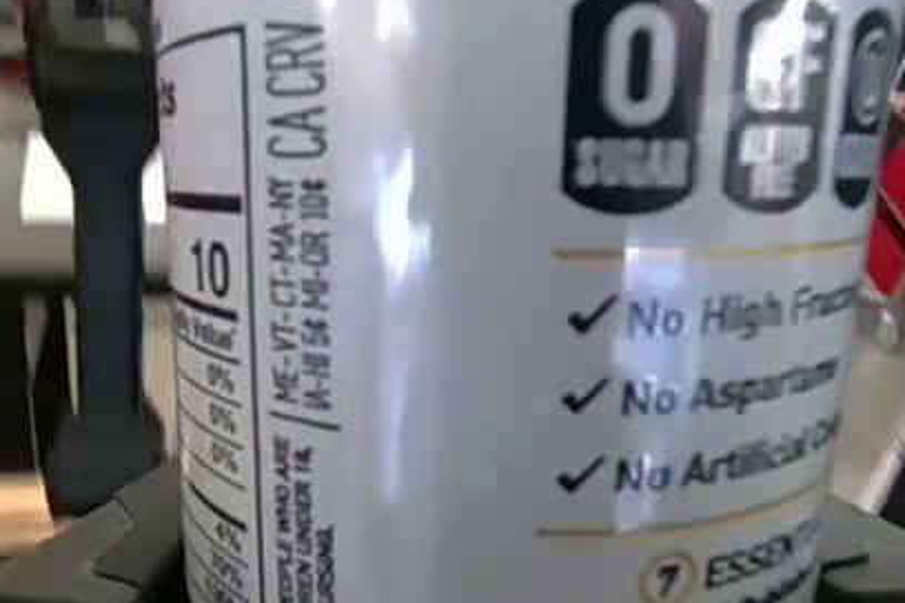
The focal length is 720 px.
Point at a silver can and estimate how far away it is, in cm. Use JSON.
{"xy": [533, 295], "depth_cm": 4.4}
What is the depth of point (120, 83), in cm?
37.2
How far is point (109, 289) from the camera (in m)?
0.416
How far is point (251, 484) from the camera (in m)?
0.052
